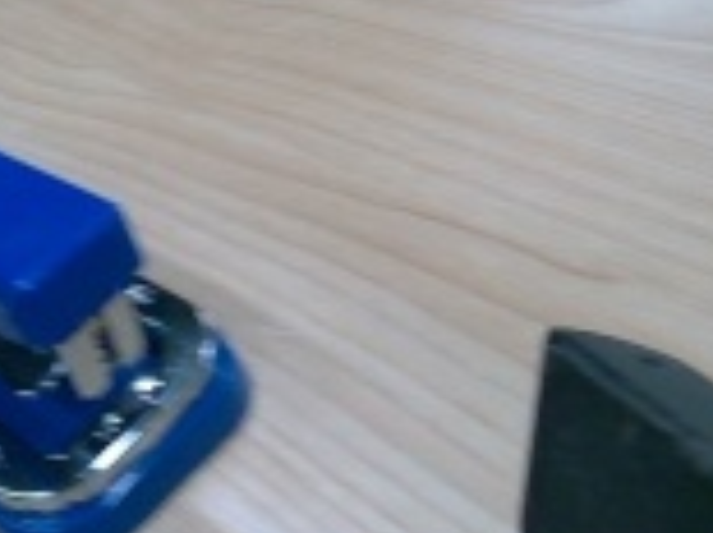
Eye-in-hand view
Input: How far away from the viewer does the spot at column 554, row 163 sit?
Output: 9.4 inches
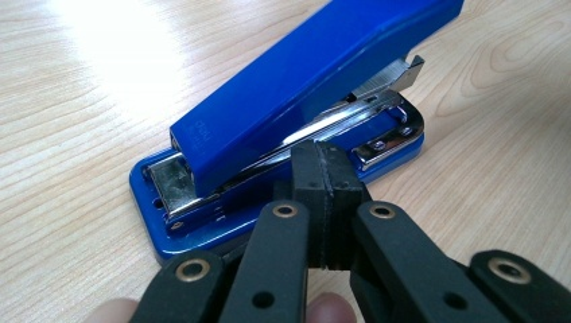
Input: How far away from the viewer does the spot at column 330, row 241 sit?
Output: 2.9 inches
